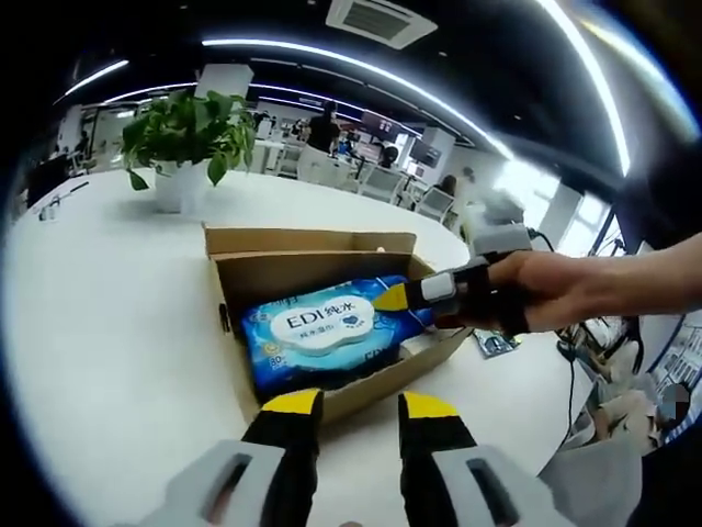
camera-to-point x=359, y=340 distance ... 213 millimetres
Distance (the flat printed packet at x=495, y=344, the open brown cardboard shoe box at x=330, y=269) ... 347 millimetres
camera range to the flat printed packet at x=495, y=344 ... 389 millimetres
